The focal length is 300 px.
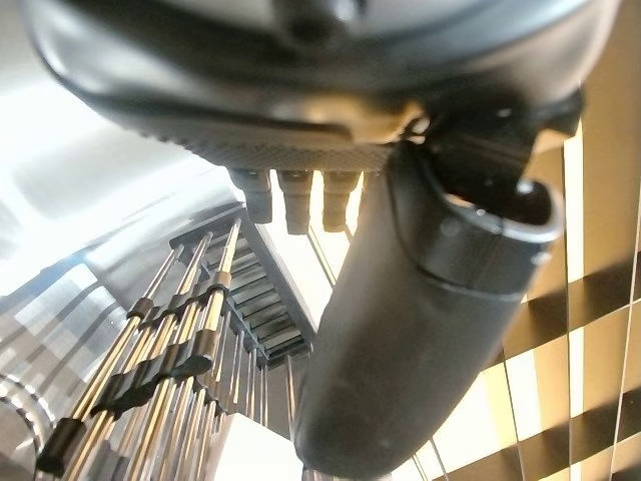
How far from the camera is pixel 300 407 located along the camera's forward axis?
0.10 meters

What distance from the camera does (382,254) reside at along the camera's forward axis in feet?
0.20

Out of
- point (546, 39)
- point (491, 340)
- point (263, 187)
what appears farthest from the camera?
point (263, 187)

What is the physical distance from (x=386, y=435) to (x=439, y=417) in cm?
1.5

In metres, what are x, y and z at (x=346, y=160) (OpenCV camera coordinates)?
(0.003, -0.022, 0.071)

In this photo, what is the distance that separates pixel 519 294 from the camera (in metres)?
0.06

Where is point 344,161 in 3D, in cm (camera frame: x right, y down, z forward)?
(0.2, -2.2, 7.2)

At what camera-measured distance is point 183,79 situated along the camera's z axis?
0.05 m

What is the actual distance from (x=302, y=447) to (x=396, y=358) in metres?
0.06

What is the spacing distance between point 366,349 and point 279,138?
5.0 cm

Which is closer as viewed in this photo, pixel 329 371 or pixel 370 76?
pixel 370 76

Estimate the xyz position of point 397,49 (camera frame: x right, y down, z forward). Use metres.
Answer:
(0.009, -0.030, 0.044)

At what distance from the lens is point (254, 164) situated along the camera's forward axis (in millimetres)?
77

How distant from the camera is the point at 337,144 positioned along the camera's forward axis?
0.204 ft

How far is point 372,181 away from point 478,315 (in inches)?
1.41

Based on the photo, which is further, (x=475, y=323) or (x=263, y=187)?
(x=263, y=187)

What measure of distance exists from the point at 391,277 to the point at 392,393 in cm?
3.2

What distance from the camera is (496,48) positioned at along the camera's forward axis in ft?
0.14

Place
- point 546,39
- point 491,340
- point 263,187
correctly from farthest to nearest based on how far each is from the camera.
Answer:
point 263,187 > point 491,340 > point 546,39

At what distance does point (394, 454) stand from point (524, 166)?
83 mm

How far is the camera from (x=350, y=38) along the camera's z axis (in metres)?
0.04

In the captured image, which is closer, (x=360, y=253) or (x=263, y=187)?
(x=360, y=253)

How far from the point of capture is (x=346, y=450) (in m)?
0.09
